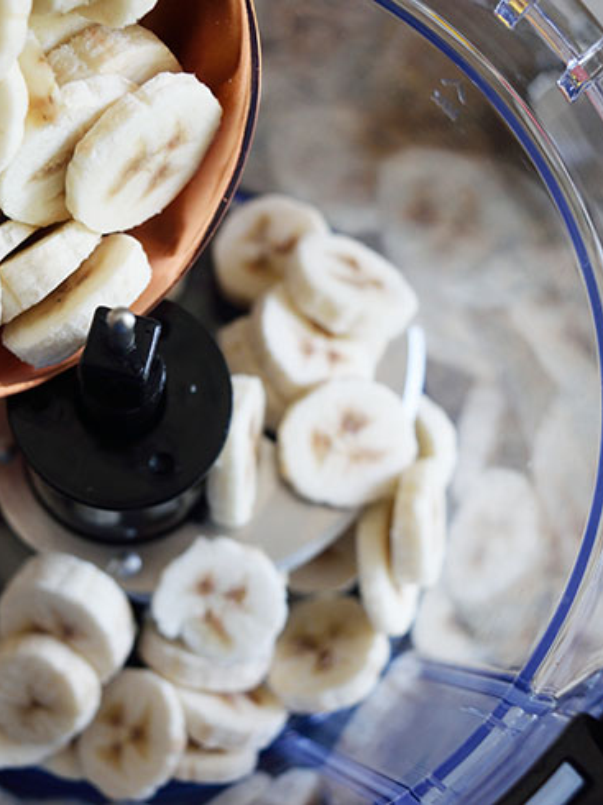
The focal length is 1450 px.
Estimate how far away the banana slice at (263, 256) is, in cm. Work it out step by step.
Opposite edges: (221, 292), (310, 204)
Real size ≈ 3.2 cm
Apparent size = √((310 - 221)² + (292 - 204)²) = 125 px
Depth = focal length × real size / apparent size = 1450 × 3.2 / 125 = 37.1 cm
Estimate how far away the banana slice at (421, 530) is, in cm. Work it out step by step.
Opposite edges: (420, 459), (420, 588)
Real size ≈ 2.9 cm
Apparent size = 588 - 459 = 129 px
Depth = focal length × real size / apparent size = 1450 × 2.9 / 129 = 32.6 cm
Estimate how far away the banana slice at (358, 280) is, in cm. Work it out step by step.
Opposite edges: (292, 251), (406, 327)
Real size ≈ 3.4 cm
Apparent size = √((406 - 292)² + (327 - 251)²) = 137 px
Depth = focal length × real size / apparent size = 1450 × 3.4 / 137 = 36.0 cm
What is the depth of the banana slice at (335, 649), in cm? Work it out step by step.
Opposite edges: (272, 657), (390, 657)
Real size ≈ 2.8 cm
Apparent size = 390 - 272 = 118 px
Depth = focal length × real size / apparent size = 1450 × 2.8 / 118 = 34.4 cm
